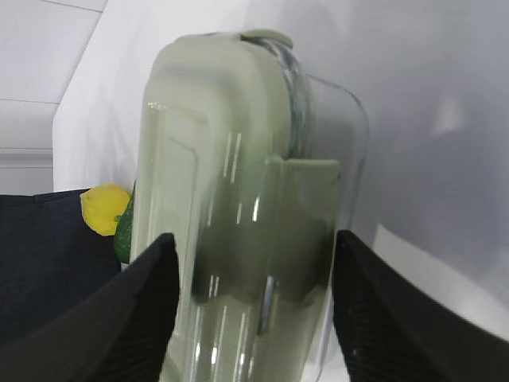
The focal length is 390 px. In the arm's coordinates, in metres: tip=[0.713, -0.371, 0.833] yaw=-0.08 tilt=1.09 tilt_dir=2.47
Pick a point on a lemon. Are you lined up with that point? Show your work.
Lemon: at (104, 208)
Where the gripper would land if lowered vertically: (252, 258)
Error right in the picture ≈ -0.290 m
Error up in the picture ≈ 0.020 m
Picture right, in the arm's axes = (cos(yaw), sin(yaw)) = (cos(-0.08), sin(-0.08)) = (0.997, -0.080)
Picture up, in the arm's axes = (-sin(yaw), cos(yaw)) = (0.080, 0.997)
Move = error right · picture right + error up · picture up = -0.290 · (0.997, -0.080) + 0.020 · (0.080, 0.997) = (-0.288, 0.043) m
Target = tip + move = (0.713, -0.371) + (-0.288, 0.043) = (0.425, -0.328) m
Distance to move = √((-0.288)² + 0.043²) = 0.291 m
Lined up (within 0.02 m)? 0.291 ≥ 0.02, so no
